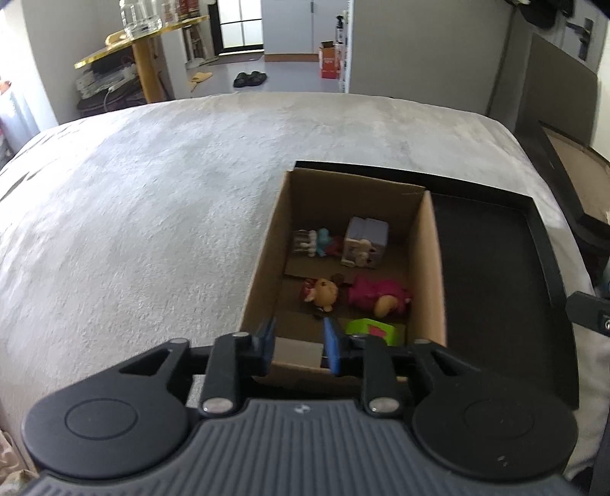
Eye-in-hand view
What's the grasp width for the pink plush toy located at (384, 297)? Use m. Answer: 0.035 metres
Estimate the distance that separates the black tray located at (505, 293) and the green toy located at (371, 324). Use m. Answer: 0.207 metres
Determine whether the black tray located at (505, 293) or the green toy located at (371, 324) is closer to the camera. Answer: the green toy
